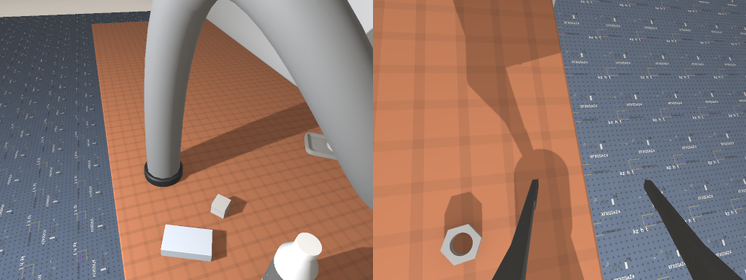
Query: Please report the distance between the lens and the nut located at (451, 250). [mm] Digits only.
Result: 137
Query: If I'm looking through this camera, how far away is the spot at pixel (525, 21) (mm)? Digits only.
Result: 214
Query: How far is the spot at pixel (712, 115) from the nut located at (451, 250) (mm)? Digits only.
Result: 1305
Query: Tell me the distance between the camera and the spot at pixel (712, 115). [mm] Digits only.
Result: 1161
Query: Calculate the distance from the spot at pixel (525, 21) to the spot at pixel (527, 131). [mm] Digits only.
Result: 103
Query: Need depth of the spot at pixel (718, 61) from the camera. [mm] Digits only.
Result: 1294
